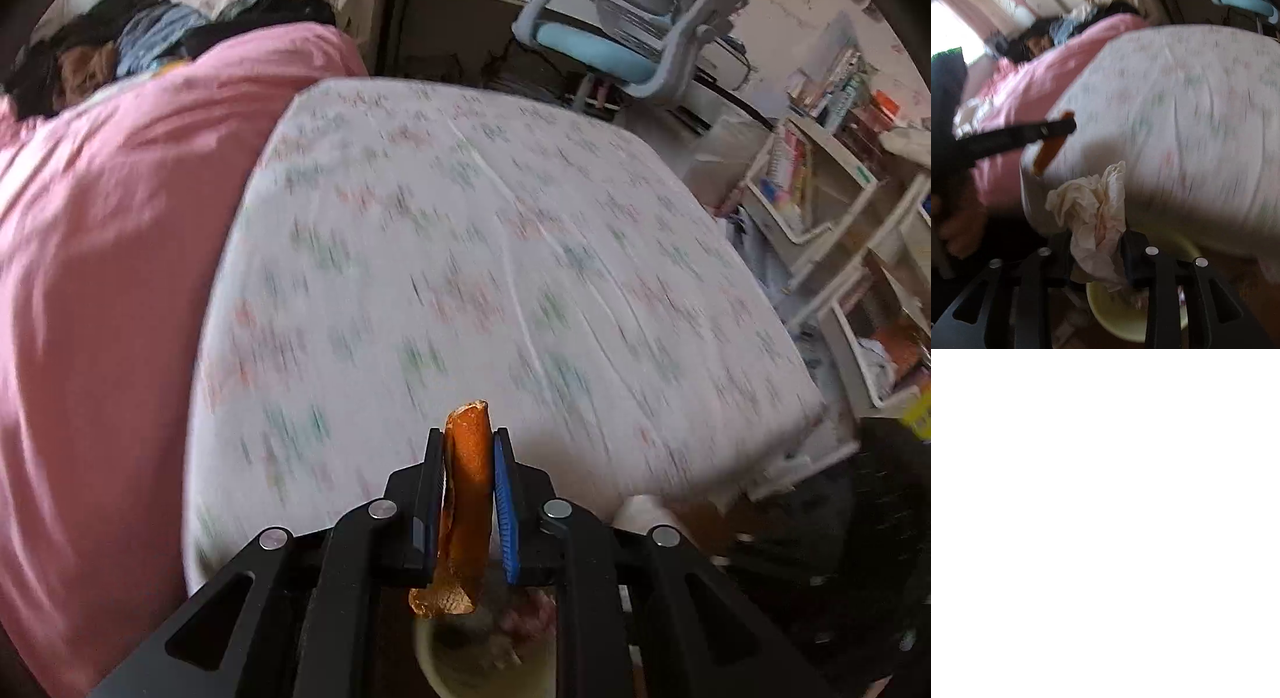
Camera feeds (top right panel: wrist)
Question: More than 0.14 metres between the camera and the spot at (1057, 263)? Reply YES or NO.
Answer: NO

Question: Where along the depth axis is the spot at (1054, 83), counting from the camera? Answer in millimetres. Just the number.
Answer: 341

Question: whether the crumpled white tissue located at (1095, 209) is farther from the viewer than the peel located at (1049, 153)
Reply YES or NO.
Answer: NO

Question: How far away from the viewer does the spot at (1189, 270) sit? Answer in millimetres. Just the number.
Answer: 65

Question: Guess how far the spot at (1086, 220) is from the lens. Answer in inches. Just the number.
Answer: 3.8

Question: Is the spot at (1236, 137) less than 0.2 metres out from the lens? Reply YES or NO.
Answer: YES

